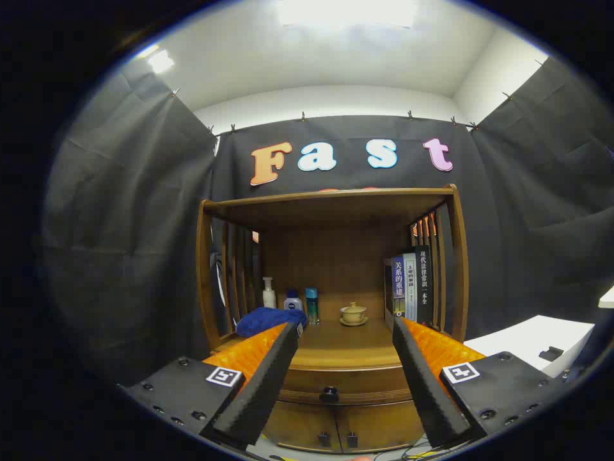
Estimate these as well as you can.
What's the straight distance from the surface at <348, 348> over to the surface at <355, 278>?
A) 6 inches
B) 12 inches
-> B
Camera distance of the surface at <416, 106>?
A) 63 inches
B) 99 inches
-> A
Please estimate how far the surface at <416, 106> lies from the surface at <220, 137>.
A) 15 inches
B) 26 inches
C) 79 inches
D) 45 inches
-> C
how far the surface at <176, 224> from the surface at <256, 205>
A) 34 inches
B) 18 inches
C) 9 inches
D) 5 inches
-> A
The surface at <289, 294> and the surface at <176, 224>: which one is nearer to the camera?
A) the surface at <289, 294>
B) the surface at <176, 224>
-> A
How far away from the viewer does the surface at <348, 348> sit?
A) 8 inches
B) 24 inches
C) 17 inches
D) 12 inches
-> C
